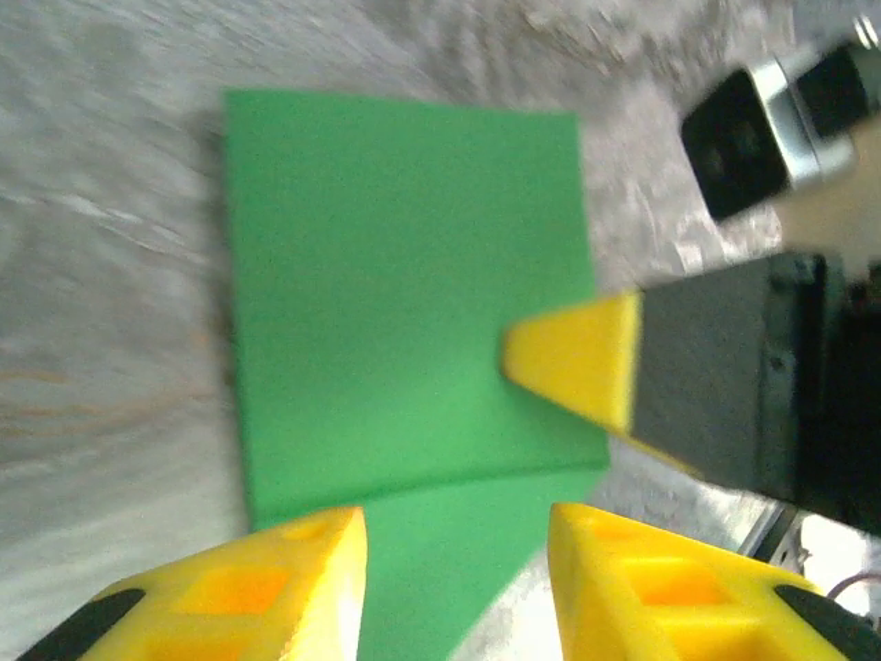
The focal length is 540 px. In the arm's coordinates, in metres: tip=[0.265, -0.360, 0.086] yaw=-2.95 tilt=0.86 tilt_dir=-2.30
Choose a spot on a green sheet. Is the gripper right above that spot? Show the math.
Green sheet: pixel (402, 227)
Spot straight below the gripper: (303, 477)
Offset right in the picture ≈ 0.024 m
Offset up in the picture ≈ 0.065 m
Picture right, in the arm's axes = (cos(yaw), sin(yaw)) = (cos(-2.95), sin(-2.95)) = (-0.982, -0.190)
Picture up, in the arm's axes = (-sin(yaw), cos(yaw)) = (0.190, -0.982)
Move = offset right · picture right + offset up · picture up = 0.024 · (-0.982, -0.190) + 0.065 · (0.190, -0.982) = (-0.011, -0.068) m
Target = tip + move = (0.265, -0.360) + (-0.011, -0.068) = (0.254, -0.428) m
Length of the move = √((-0.011)² + (-0.068)²) = 0.069 m
Lined up (within 0.02 m)? 0.069 ≥ 0.02, so no
